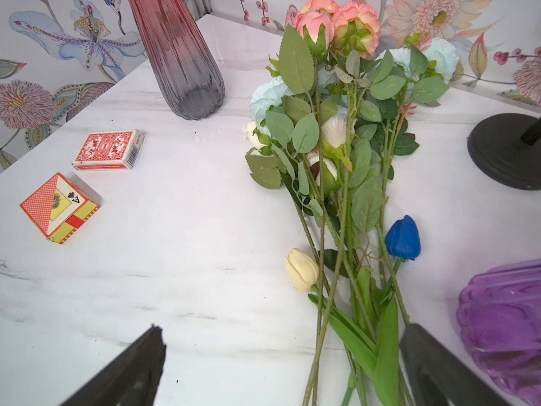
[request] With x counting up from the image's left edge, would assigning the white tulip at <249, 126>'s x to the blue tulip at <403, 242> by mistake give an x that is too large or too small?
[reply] too small
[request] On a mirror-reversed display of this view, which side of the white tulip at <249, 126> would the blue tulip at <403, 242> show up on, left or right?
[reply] left
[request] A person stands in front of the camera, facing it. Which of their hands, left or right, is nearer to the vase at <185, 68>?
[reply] right
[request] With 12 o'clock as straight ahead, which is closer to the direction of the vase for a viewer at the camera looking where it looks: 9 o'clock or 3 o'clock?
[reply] 9 o'clock
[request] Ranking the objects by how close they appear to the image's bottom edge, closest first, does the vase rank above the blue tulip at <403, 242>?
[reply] no
